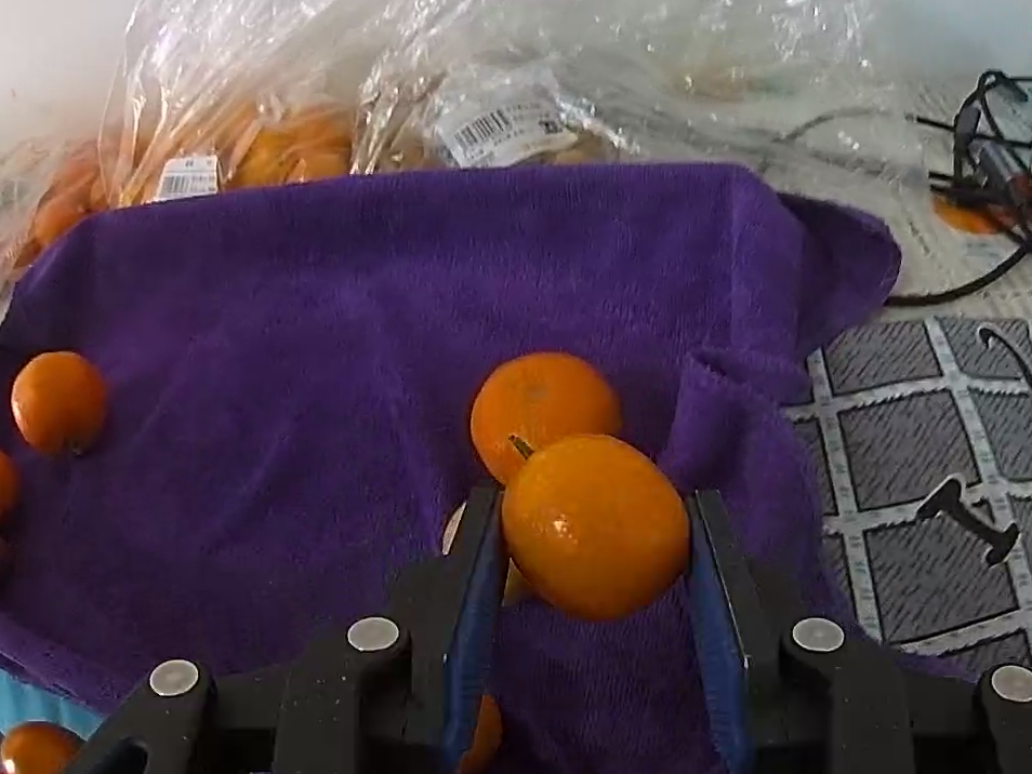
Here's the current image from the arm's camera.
- If this photo were flipped top-to-bottom, on which side would the purple towel at column 296, row 351 appear, right or left?
- Left
- Is the claim 'the purple towel at column 296, row 351 is not on the left side of the photo' correct?
- No
